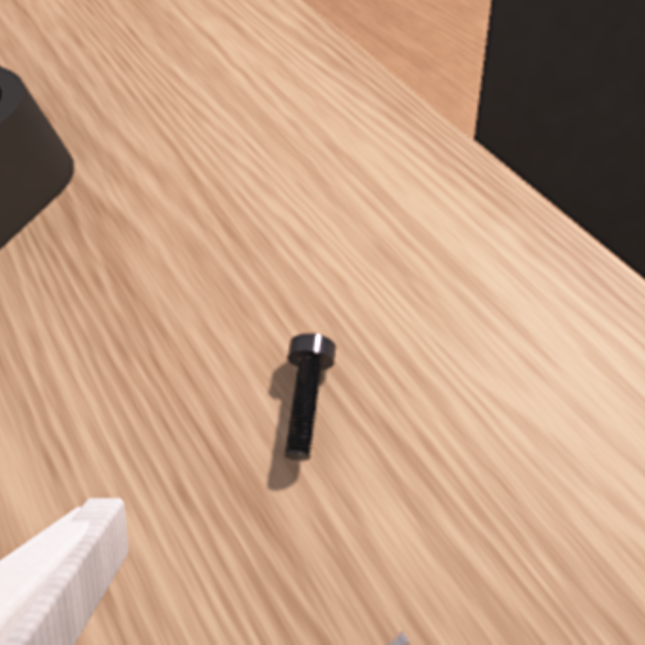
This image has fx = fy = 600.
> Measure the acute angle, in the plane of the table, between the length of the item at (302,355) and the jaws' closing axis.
85°.
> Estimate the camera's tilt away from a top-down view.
30°.
